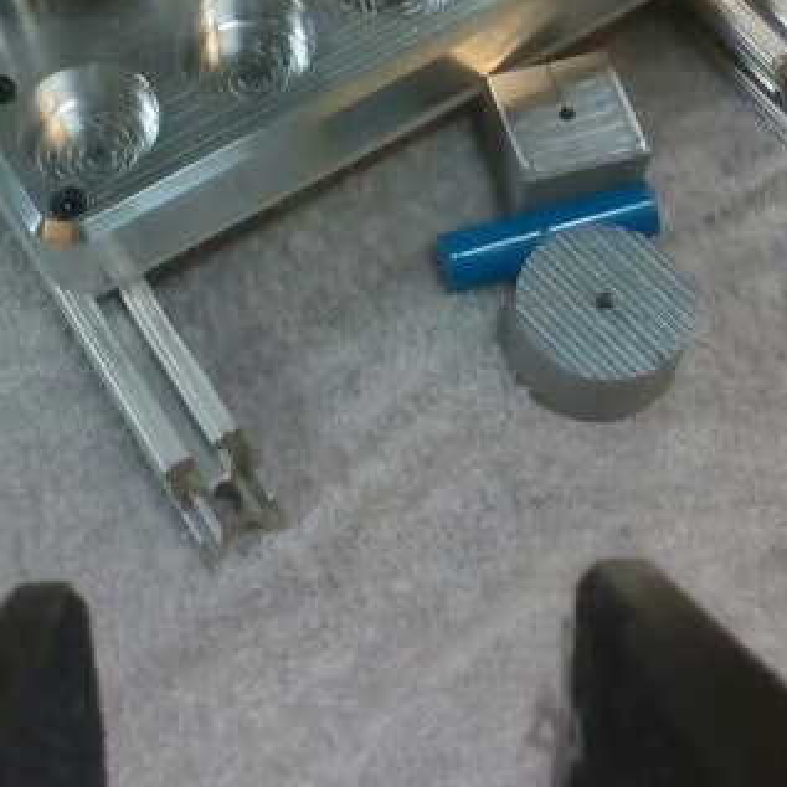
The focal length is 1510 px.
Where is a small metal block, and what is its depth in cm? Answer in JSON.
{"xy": [567, 140], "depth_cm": 45.1}
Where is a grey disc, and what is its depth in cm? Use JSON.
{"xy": [599, 321], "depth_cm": 42.1}
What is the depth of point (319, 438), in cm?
43.8
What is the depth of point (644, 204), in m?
0.45
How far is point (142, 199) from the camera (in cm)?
42.1
